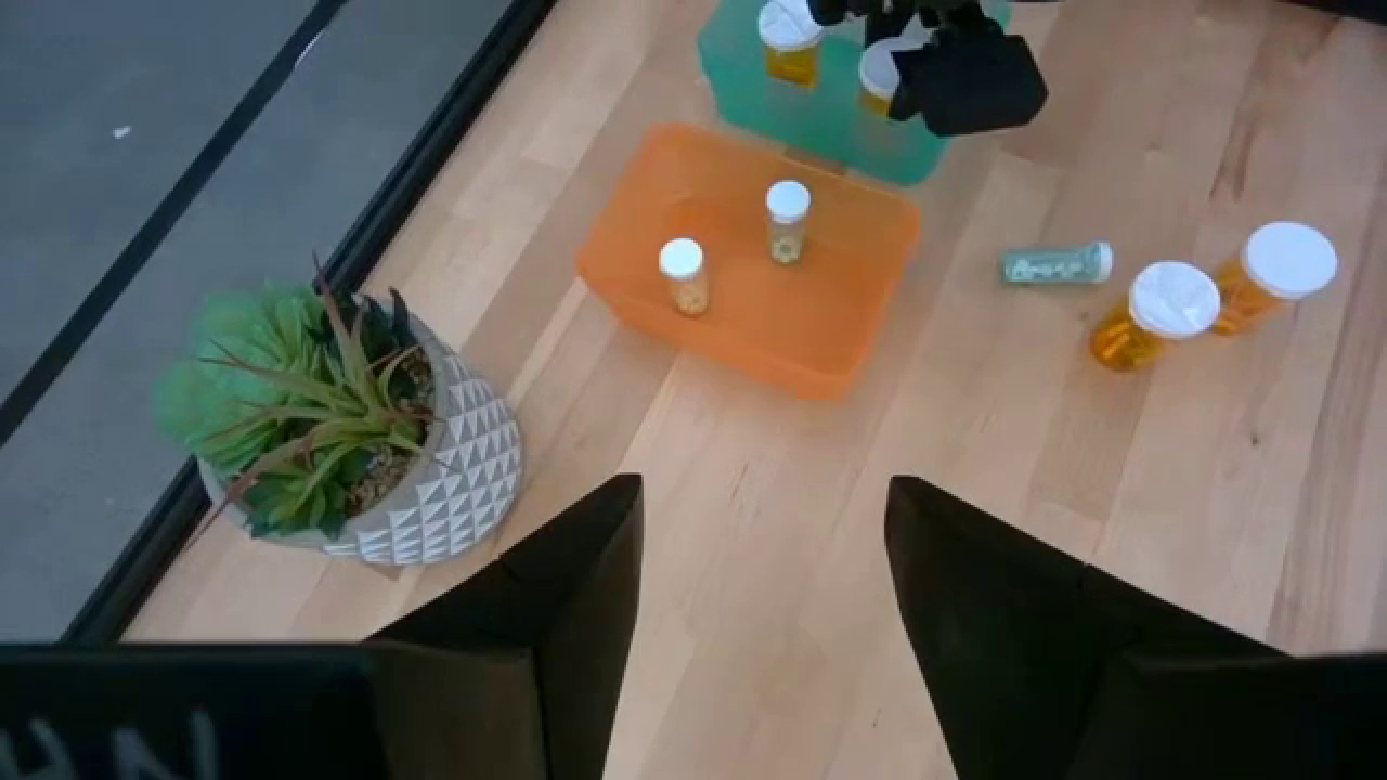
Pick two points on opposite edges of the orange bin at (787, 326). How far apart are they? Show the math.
Actual size ≈ 19.5 cm
Opposite edges: (612, 199), (885, 311)
Size in pixels = sqrt((885 - 612)^2 + (311 - 199)^2) = 295 px
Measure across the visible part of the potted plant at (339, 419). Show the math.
Actual size ≈ 12.4 cm
Opposite edges: (328, 551), (351, 297)
Size in pixels = sqrt((351 - 328)^2 + (551 - 297)^2) = 255 px
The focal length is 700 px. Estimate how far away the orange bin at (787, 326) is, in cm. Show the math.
Depth = focal length * actual size / size in pixels = 700 * 19.5 / 295 = 46.3 cm
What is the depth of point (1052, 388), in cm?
44.6
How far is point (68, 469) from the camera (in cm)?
143.9
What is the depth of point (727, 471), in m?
0.447
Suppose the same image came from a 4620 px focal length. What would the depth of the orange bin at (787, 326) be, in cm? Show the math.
Depth = focal length * actual size / size in pixels = 4620 * 19.5 / 295 = 305.4 cm
